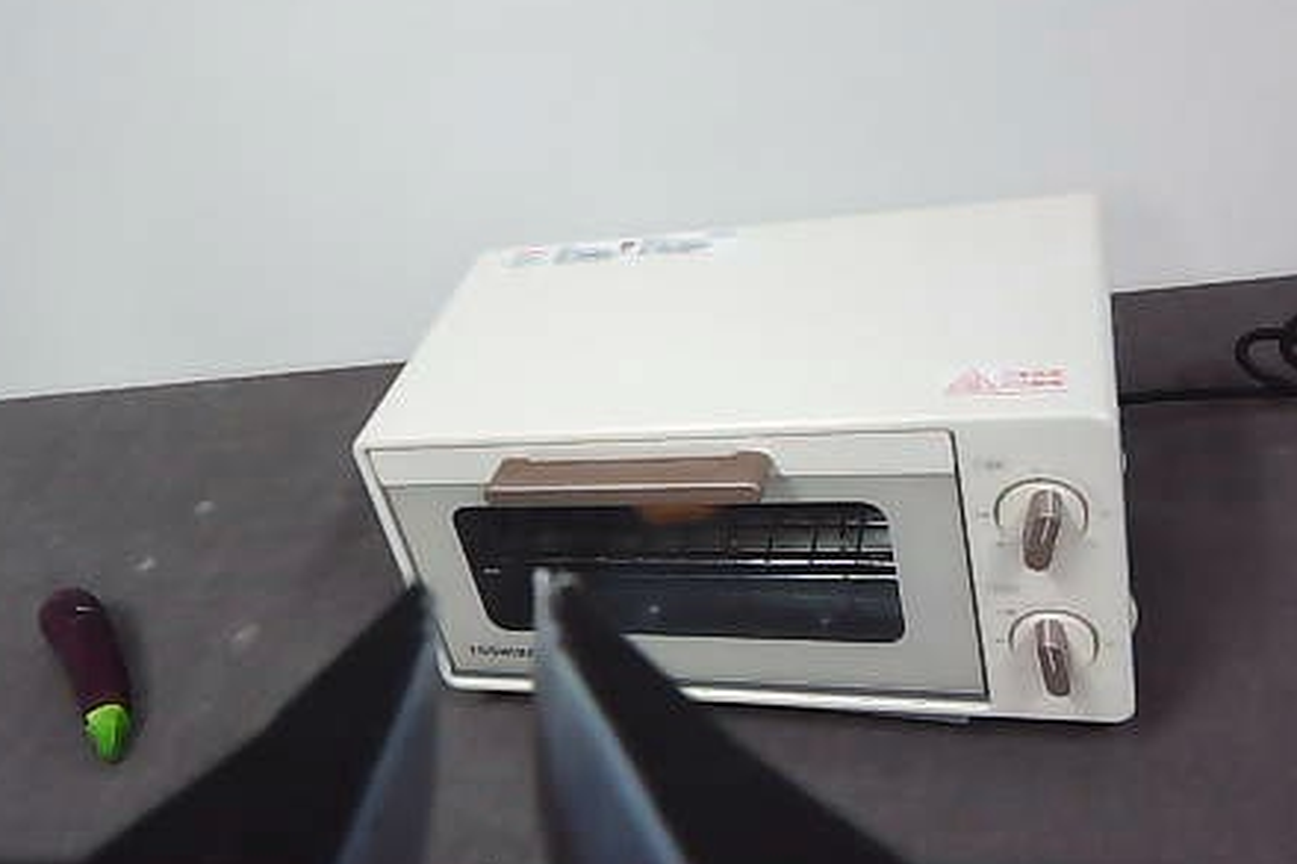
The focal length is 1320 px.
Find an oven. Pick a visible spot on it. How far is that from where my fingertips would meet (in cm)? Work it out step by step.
Where the fingertips would meet: at (500, 611), depth ≈ 13.4 cm
Oven: at (773, 346), depth ≈ 65.3 cm
Forward = object depth − fingertip depth = 65.3 − 13.4 = 51.9 cm
Right of the fingertips ≈ 13.4 cm
Down from the fingertips ≈ -3.0 cm
Total distance = √(forward² + right² + down²) = √(51.9² + 13.4² + (-3.0)²) = 53.7 cm
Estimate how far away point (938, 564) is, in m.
0.61
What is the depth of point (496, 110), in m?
1.02
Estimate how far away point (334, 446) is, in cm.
107.4
